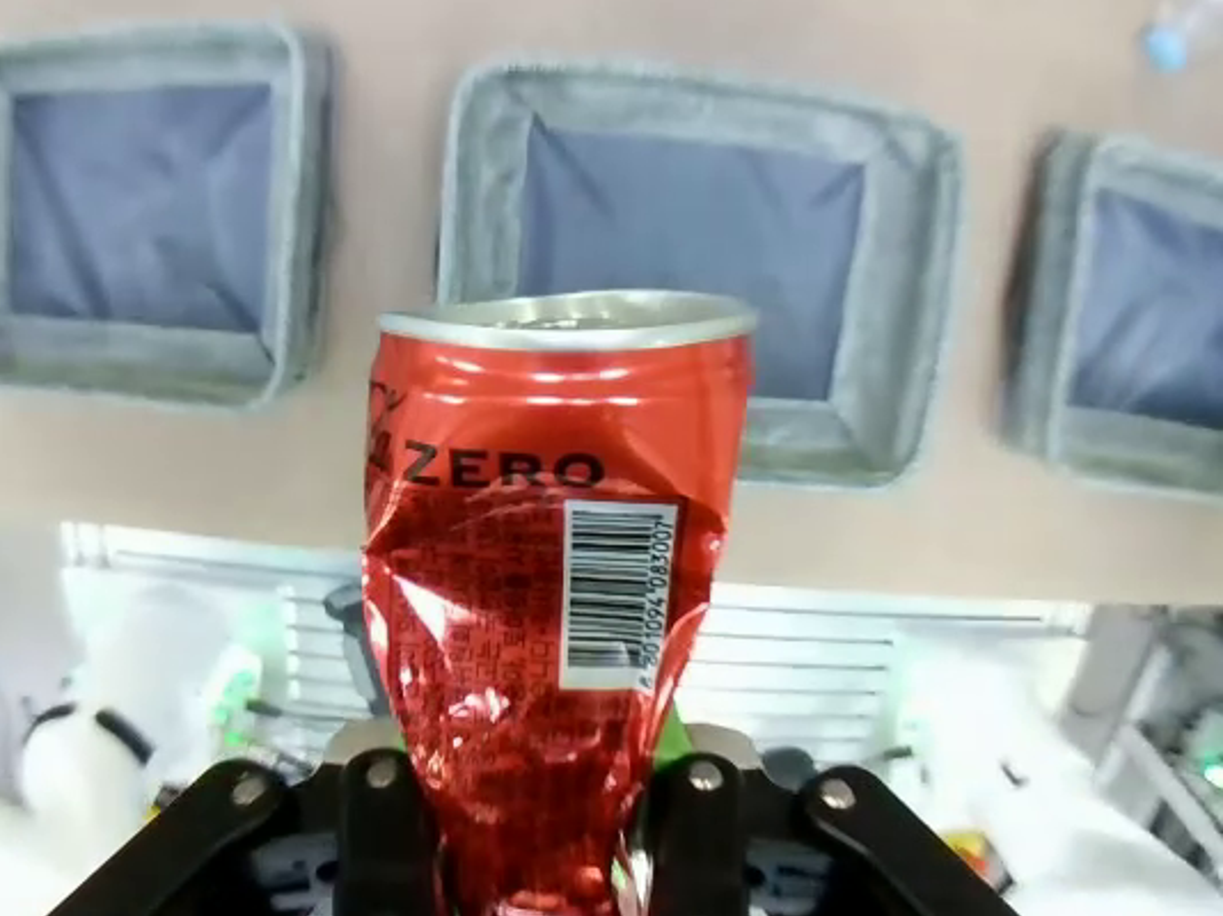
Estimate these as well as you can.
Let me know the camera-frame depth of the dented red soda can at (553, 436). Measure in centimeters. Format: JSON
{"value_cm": 9.0}
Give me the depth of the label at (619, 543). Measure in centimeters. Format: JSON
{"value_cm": 9.4}
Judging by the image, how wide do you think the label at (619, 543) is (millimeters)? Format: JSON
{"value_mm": 12}
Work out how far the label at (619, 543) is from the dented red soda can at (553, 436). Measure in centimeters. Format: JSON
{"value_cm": 1.5}
